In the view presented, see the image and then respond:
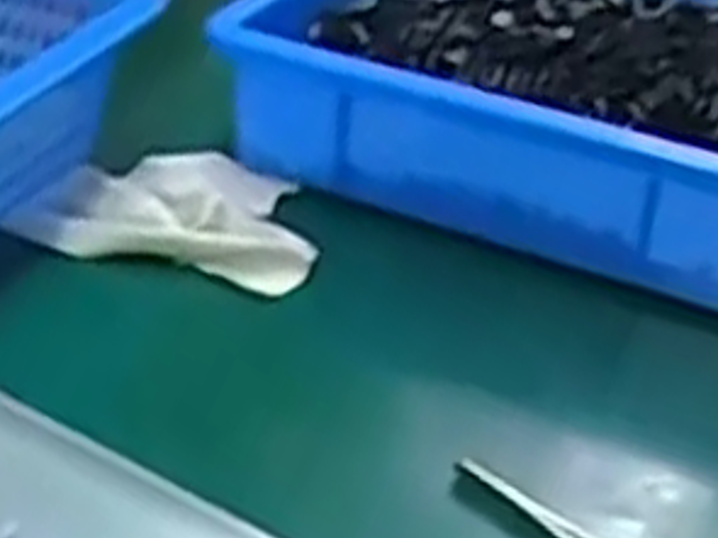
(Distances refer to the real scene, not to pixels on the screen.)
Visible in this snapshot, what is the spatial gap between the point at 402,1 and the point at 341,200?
13.2cm

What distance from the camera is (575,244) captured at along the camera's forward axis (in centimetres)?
60.5

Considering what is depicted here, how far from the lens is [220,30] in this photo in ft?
2.083

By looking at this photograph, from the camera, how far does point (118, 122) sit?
0.964 meters

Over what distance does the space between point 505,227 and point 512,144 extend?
0.149 feet

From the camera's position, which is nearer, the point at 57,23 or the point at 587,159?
the point at 587,159

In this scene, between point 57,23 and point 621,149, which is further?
point 57,23

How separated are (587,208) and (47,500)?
0.277 metres

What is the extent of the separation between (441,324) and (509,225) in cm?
4.7

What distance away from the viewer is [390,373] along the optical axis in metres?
0.587

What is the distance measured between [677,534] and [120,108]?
0.573m

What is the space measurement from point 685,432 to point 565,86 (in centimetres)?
16.0

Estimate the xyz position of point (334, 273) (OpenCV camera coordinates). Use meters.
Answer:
(-0.009, 0.002, 0.593)

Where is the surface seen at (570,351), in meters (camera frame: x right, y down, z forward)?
(0.079, 0.031, 0.604)

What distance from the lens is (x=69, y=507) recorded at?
1.206ft

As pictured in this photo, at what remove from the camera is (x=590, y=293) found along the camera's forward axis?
61.0cm

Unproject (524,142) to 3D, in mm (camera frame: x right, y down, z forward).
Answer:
(59, -45, 576)

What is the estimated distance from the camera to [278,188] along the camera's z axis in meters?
0.638

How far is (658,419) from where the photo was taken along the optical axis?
58.6 centimetres

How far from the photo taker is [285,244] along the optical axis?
1.936 ft
